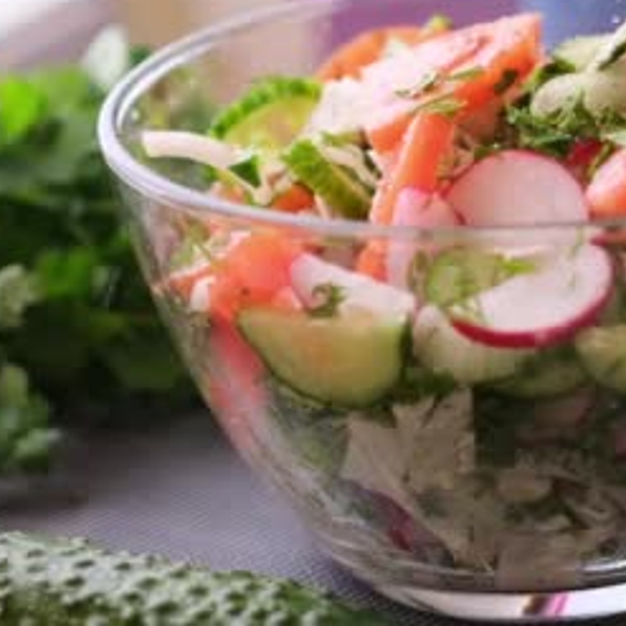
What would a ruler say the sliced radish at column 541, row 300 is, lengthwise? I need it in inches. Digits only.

1.5

